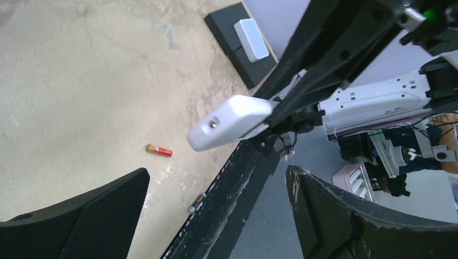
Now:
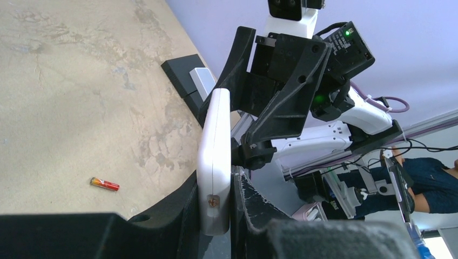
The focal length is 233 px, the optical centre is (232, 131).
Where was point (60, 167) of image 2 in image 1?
[119, 135]
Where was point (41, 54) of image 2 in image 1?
[88, 18]
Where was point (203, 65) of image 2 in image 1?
[248, 16]
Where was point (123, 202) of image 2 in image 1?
[177, 167]
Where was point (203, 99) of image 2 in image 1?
[249, 56]
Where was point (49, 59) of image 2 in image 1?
[95, 22]
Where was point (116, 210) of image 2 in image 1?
[171, 174]
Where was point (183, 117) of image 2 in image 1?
[228, 77]
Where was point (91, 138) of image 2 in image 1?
[142, 105]
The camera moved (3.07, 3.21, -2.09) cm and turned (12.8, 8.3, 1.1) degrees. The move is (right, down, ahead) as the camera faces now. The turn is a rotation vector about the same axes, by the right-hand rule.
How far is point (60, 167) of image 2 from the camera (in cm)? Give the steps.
Same point in image 1: (119, 135)
Lens distortion: small
Corrected for the turn = (119, 135) rotated by (-12.8, -8.3, -1.1) degrees = (70, 194)
Parallax in y = 194 - 167 = 27 px
Pixels from centre = 194 - 131 = 63 px
Depth = (focal length * move down - pixels from centre * move ahead) / parallax = (233 * 3.21 - 63 * (-2.09)) / 27 = (747.93 - (-131.67)) / 27 = 879.6 / 27 = 32.6 cm
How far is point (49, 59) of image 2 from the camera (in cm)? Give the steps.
Same point in image 1: (95, 22)
Lens distortion: small
Corrected for the turn = (95, 22) rotated by (-12.8, -8.3, -1.1) degrees = (57, 76)
Parallax in y = 76 - 59 = 17 px
Pixels from centre = 76 - 131 = -55 px
Depth = (focal length * move down - pixels from centre * move ahead) / parallax = (233 * 3.21 - (-55) * (-2.09)) / 17 = (747.93 - 114.95) / 17 = 632.98 / 17 = 37.2 cm
